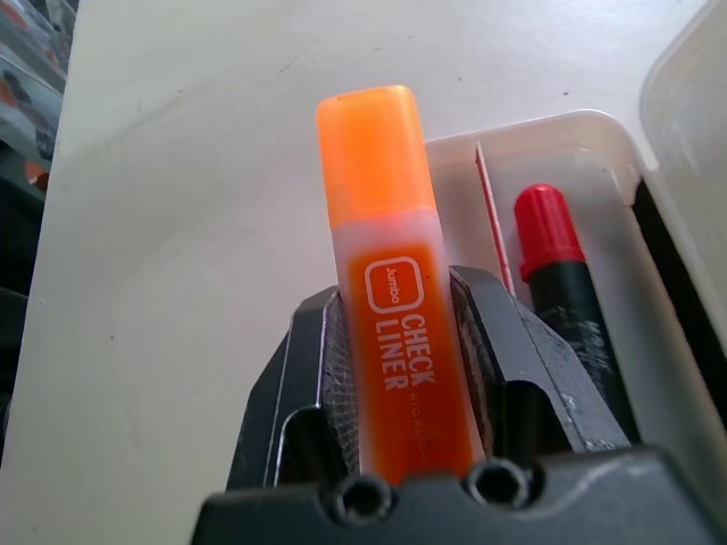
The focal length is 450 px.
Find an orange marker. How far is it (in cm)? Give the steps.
Position in the image: (417, 426)
Edges: (341, 291), (448, 278)
Apparent span = √((448 − 341)² + (291 − 278)²) = 108 px
True span ≈ 2.2 cm
Distance = focal length × true span ÷ apparent span = 450 × 2.2 ÷ 108 = 9.2 cm
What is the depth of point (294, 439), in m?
0.063
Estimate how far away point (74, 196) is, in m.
0.209
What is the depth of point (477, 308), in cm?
7.9
